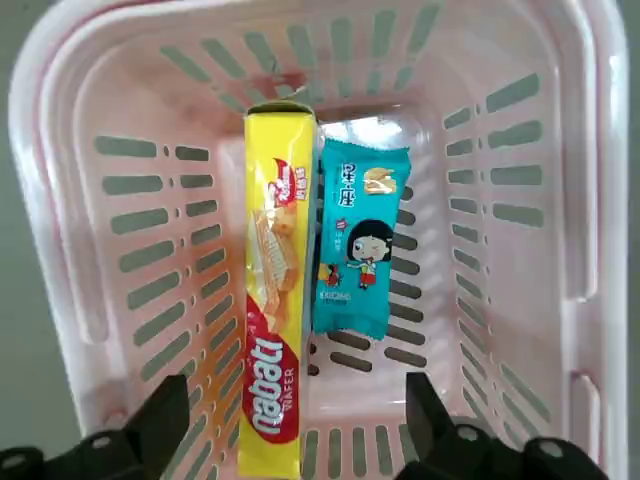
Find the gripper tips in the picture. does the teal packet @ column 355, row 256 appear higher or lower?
The teal packet @ column 355, row 256 is higher in the picture.
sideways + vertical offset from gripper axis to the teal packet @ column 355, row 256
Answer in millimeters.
The gripper should go 30 mm to the right and 34 mm up.
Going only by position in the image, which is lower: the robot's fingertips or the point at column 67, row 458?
The point at column 67, row 458 is lower in the image.
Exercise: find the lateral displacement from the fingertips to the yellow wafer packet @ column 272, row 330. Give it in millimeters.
Estimate: 16 mm to the left.
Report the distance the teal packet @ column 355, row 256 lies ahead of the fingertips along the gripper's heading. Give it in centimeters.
Estimated 9.5 cm.
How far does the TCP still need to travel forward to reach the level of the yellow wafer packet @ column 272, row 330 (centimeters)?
Estimated 3.7 cm.
